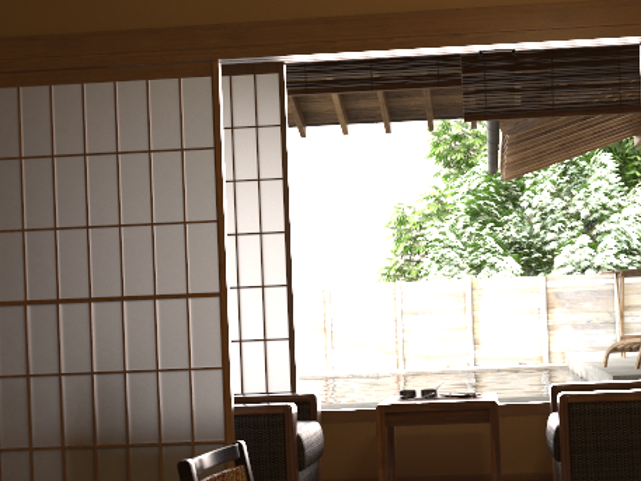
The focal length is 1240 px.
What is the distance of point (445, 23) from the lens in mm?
4929

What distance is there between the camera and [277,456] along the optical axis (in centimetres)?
528

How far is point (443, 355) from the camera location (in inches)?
495

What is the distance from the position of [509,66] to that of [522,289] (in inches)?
241

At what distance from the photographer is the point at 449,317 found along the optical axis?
12595mm

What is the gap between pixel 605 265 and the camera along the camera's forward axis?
16.3 meters

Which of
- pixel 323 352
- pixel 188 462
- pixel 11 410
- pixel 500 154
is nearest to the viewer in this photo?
pixel 188 462

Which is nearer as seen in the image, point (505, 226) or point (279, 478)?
point (279, 478)

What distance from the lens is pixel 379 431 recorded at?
5434 millimetres

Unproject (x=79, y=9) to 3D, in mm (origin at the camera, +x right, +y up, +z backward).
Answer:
(-967, 931, -5156)

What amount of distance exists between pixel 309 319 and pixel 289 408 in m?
7.50

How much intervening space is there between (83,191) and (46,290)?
0.74 meters

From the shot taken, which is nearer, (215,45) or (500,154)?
(215,45)

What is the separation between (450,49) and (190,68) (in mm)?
1054

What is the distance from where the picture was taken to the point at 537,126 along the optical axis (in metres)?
8.74

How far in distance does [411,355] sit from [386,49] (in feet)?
26.0

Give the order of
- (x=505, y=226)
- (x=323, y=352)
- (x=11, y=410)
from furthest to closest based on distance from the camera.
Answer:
(x=505, y=226) > (x=323, y=352) > (x=11, y=410)

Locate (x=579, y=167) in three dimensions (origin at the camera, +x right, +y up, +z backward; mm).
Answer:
(3707, 1044, -17599)

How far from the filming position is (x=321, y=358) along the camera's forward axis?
12755 mm

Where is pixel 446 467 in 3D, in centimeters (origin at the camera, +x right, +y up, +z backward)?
(67, -120, -649)

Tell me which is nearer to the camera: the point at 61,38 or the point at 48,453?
the point at 61,38

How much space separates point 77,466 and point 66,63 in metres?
3.91

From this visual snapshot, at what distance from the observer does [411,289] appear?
1267 cm
